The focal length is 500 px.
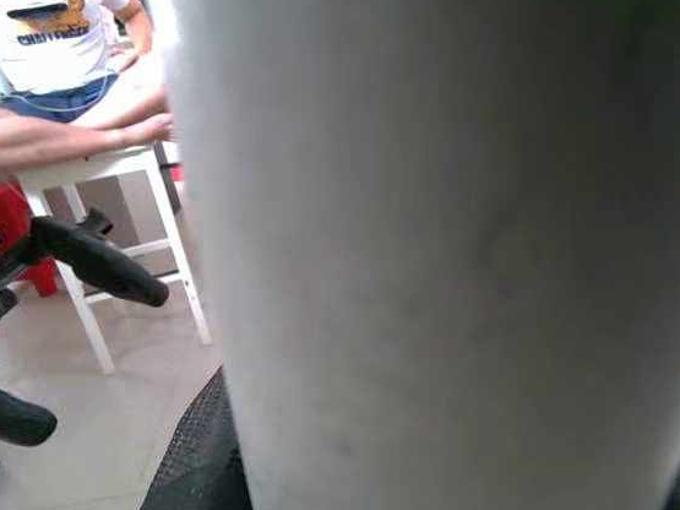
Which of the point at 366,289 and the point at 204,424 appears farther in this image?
the point at 204,424

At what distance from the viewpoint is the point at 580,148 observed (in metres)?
0.040

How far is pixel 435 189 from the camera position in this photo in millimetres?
43

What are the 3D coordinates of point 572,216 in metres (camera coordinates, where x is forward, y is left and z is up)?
(0.042, -0.020, 0.003)

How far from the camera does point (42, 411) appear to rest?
229 millimetres

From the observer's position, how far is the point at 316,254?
49 mm

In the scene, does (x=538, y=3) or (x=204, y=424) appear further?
(x=204, y=424)

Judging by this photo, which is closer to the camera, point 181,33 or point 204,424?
point 181,33

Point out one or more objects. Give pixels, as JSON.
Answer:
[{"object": "small white table", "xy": [104, 169]}]

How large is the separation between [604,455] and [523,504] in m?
0.011

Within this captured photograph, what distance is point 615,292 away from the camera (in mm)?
45

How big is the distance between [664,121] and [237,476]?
0.210ft

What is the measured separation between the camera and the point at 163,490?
2.56 inches

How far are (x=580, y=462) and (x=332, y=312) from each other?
0.106ft

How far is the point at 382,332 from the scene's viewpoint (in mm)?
50

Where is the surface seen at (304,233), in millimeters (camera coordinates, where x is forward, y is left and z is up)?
(48, 3, 2)

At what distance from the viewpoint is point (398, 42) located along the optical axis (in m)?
0.040

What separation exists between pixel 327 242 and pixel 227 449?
1.49 inches
